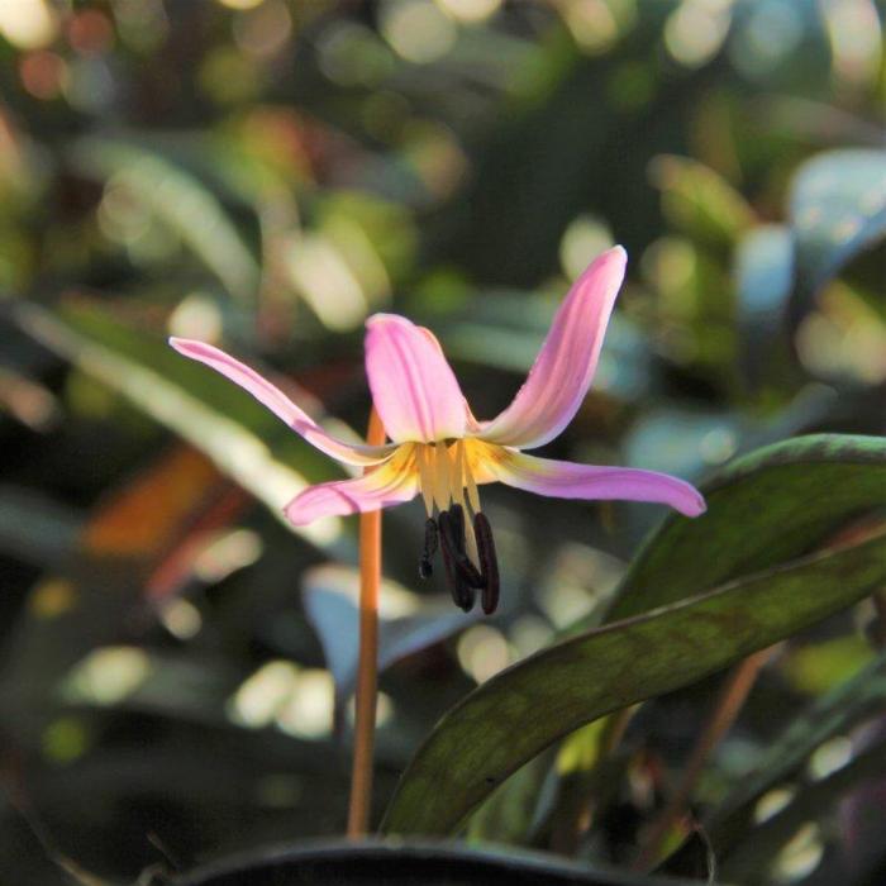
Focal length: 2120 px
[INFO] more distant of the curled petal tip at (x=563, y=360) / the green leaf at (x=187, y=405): the green leaf
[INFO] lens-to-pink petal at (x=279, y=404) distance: 22 cm
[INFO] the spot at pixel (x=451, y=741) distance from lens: 22 cm
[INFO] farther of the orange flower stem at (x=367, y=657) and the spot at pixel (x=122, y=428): the spot at pixel (x=122, y=428)
